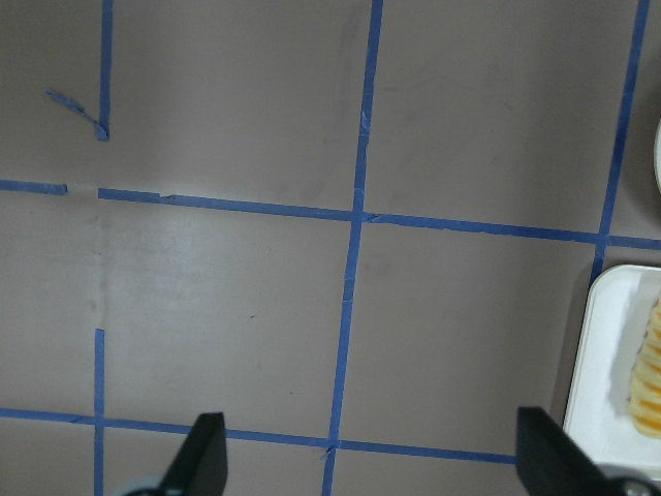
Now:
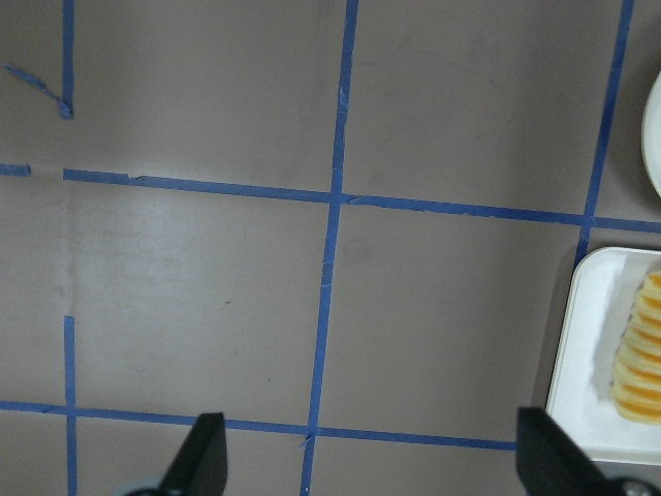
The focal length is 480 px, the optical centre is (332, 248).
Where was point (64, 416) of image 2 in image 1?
[92, 426]
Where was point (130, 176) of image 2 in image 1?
[161, 195]
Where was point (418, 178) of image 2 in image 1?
[437, 197]
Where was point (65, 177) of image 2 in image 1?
[100, 195]
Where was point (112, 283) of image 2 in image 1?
[141, 297]
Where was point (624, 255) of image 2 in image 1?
[639, 273]
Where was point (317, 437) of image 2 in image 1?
[338, 450]
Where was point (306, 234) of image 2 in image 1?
[328, 251]
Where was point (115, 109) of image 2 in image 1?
[148, 132]
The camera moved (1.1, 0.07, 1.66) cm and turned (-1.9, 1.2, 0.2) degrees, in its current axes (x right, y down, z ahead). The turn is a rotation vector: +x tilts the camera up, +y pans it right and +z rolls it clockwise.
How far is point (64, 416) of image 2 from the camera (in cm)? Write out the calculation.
Same point in image 1: (92, 426)
Lens distortion: small
Without the rotation = (92, 426) rotated by (1.9, -1.2, -0.2) degrees = (83, 411)
Shift in x = 83 - 64 = 19 px
Pixels from centre = 83 - 332 = -249 px
Depth = (focal length * move right - pixels from centre * move ahead) / shift = (480 * 1.1 - (-249) * 1.66) / 19 = (528 - (-413.34)) / 19 = 941.34 / 19 = 49.5 cm
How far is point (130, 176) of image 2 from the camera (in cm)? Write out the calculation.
Same point in image 1: (161, 195)
Lens distortion: small
Without the rotation = (161, 195) rotated by (1.9, -1.2, -0.2) degrees = (149, 179)
Shift in x = 149 - 130 = 19 px
Pixels from centre = 149 - 332 = -183 px
Depth = (focal length * move right - pixels from centre * move ahead) / shift = (480 * 1.1 - (-183) * 1.66) / 19 = (528 - (-303.78)) / 19 = 831.78 / 19 = 43.8 cm
